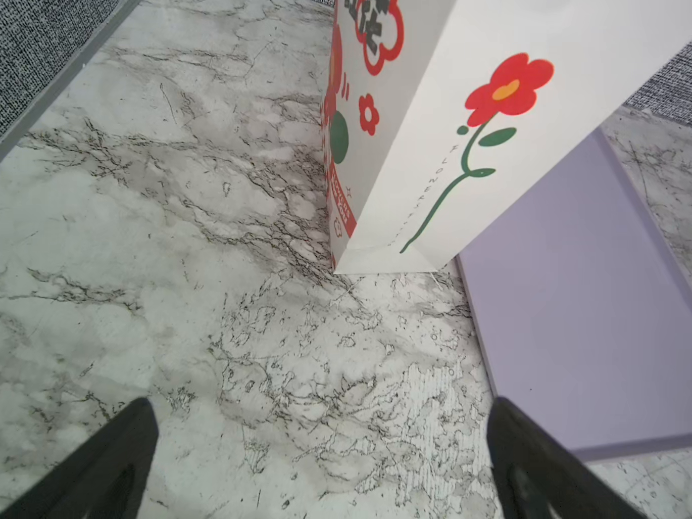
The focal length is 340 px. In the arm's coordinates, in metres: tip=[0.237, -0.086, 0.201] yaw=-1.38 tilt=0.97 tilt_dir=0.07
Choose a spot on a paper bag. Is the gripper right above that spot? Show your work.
Paper bag: at (527, 44)
Going straight down, the gripper lands at: (271, 419)
Gap right in the picture ~ 0.084 m
Gap up in the picture ~ 0.127 m
Picture right, in the arm's axes = (cos(yaw), sin(yaw)) = (cos(-1.38), sin(-1.38)) = (0.190, -0.982)
Picture up, in the arm's axes = (-sin(yaw), cos(yaw)) = (0.982, 0.190)
Move = gap right * picture right + gap up * picture up = 0.084 * (0.190, -0.982) + 0.127 * (0.982, 0.190) = (0.141, -0.058) m
New position = tip + move = (0.237, -0.086) + (0.141, -0.058) = (0.378, -0.144) m
Distance to move = sqrt(0.141**2 + (-0.058)**2) = 0.152 m
Lined up (within 0.02 m)? 0.152 >= 0.02, so no
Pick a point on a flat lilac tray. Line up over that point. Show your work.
Flat lilac tray: at (579, 332)
Going straight down, the gripper lands at: (271, 419)
Gap right in the picture ~ 0.301 m
Gap up in the picture ~ 0.068 m
Picture right, in the arm's axes = (cos(yaw), sin(yaw)) = (cos(-1.38), sin(-1.38)) = (0.190, -0.982)
Picture up, in the arm's axes = (-sin(yaw), cos(yaw)) = (0.982, 0.190)
Move = gap right * picture right + gap up * picture up = 0.301 * (0.190, -0.982) + 0.068 * (0.982, 0.190) = (0.124, -0.283) m
New position = tip + move = (0.237, -0.086) + (0.124, -0.283) = (0.361, -0.369) m
Distance to move = sqrt(0.124**2 + (-0.283)**2) = 0.309 m
Lined up before moving (within 0.02 m)? 0.309 >= 0.02, so no
